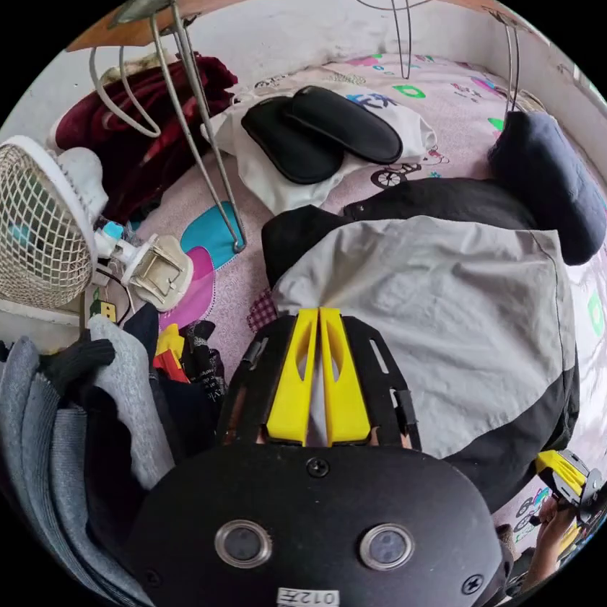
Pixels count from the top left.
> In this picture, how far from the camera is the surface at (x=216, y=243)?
About 36.4 cm
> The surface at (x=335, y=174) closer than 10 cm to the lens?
Nope
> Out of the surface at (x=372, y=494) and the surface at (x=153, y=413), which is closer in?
The surface at (x=372, y=494)
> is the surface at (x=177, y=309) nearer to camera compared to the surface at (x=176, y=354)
Nope
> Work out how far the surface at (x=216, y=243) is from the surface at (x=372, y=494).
About 41.1 cm
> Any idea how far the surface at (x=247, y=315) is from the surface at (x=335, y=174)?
About 25.1 cm
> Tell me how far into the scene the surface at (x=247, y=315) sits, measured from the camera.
About 31.0 cm
